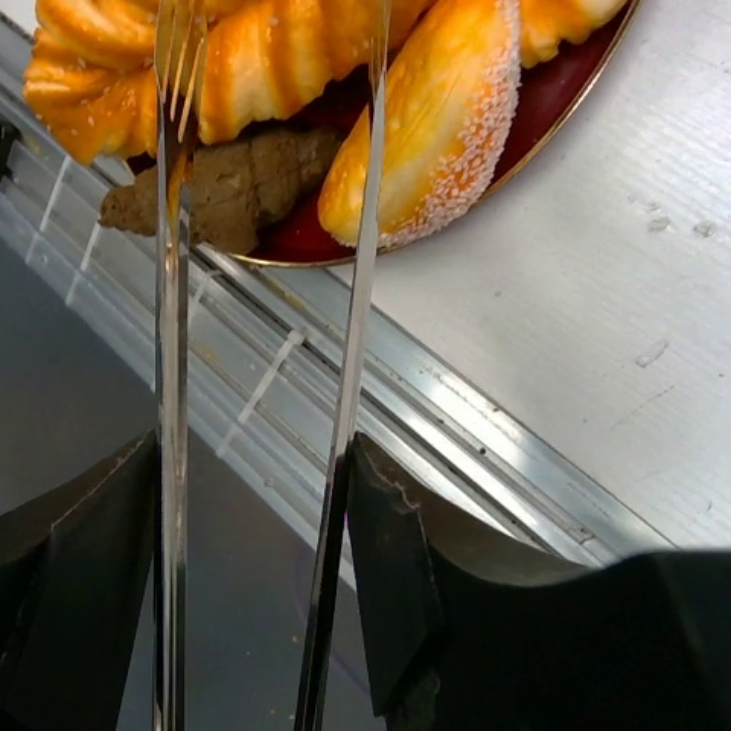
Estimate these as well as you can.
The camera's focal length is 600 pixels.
In a straight line, how far is the braided twist at <250, 46> from the fingertips? (in cm)
approximately 18.1 centimetres
Which way is the long sugary bun at <433, 122> from the gripper, left or right?
right
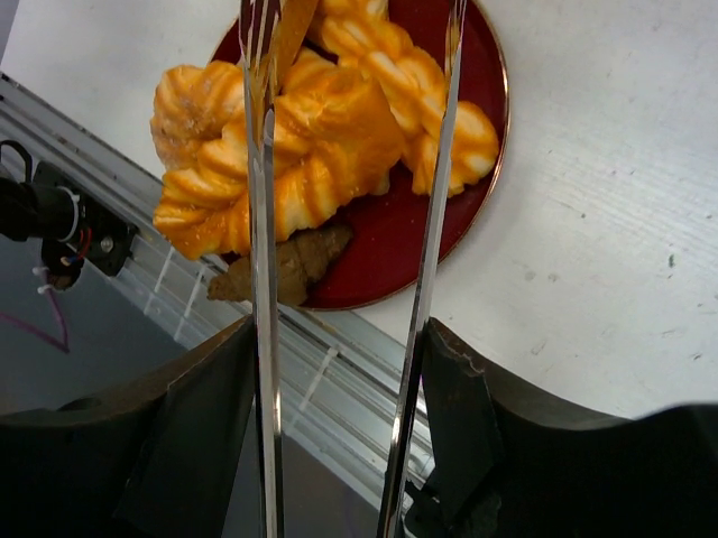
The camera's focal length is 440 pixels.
In a straight line, how far is the bread at <324, 135> from the fingertips? (in cm)
approximately 17.6 centimetres
